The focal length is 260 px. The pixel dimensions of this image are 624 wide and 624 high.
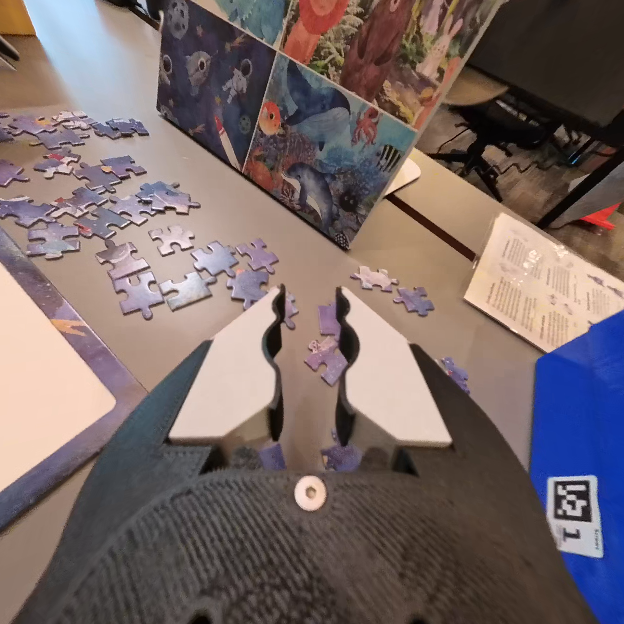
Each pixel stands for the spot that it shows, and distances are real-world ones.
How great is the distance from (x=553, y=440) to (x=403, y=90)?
0.278 meters

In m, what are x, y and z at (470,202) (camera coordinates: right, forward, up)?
(0.234, 0.387, 0.162)

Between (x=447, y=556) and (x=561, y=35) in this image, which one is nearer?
(x=447, y=556)

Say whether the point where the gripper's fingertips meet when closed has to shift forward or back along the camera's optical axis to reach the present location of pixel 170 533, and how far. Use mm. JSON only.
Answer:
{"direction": "back", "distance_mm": 108}

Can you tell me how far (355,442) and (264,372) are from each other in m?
0.034

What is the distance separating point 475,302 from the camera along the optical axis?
0.877ft

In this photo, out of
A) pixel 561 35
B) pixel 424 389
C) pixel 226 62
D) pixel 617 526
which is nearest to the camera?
pixel 424 389

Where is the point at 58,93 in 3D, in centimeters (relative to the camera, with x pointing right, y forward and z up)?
(-29.3, 30.3, 25.2)

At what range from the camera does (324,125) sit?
0.779 feet

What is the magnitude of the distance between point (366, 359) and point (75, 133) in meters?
0.384

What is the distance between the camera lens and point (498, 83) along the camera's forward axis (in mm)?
201

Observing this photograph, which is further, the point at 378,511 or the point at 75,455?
the point at 75,455

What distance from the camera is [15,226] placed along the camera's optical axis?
0.662 ft

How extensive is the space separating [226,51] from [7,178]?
0.746 ft

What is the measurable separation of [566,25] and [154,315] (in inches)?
13.35

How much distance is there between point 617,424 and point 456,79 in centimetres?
26.6

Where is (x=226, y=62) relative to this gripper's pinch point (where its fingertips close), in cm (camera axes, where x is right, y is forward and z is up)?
(-8.6, 10.8, 23.4)

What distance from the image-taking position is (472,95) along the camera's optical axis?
212mm

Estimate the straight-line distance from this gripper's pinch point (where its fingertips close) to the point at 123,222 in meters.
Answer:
0.188

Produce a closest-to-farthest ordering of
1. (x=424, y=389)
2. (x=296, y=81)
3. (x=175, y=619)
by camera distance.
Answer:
(x=175, y=619) < (x=424, y=389) < (x=296, y=81)

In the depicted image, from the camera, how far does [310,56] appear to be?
22.4 centimetres

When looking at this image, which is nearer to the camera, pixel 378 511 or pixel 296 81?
pixel 378 511

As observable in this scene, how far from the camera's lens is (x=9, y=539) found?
11.7cm

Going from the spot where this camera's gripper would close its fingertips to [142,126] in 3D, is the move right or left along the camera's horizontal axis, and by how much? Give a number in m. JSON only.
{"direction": "left", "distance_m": 0.196}

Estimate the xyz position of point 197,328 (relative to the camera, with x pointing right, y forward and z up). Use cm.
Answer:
(-8.3, 19.1, -1.2)

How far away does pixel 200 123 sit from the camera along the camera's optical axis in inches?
11.78

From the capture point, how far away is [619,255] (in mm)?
1932
